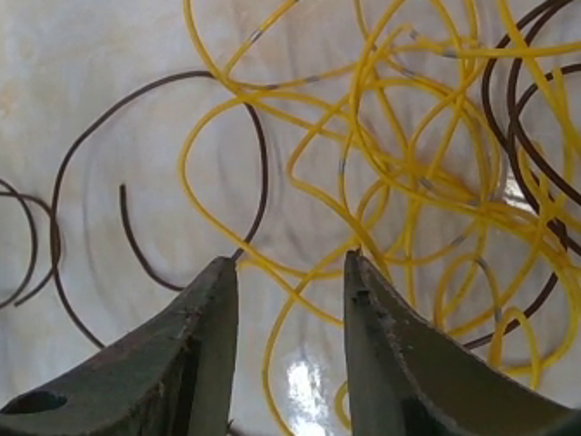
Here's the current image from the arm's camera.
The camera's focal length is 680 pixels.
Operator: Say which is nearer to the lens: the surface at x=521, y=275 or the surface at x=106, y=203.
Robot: The surface at x=521, y=275 is closest.
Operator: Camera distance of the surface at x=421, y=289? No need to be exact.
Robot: About 8 inches from the camera.
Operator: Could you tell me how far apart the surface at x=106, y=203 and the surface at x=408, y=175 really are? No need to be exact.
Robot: The distance is about 5 inches.
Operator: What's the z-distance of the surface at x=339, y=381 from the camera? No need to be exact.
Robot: Maybe 8 inches.
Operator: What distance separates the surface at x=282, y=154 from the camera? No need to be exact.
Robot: Roughly 8 inches.
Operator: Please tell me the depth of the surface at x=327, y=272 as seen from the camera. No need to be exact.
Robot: Estimated at 8 inches.
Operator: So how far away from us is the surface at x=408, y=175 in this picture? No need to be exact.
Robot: The camera is 7 inches from the surface at x=408, y=175.
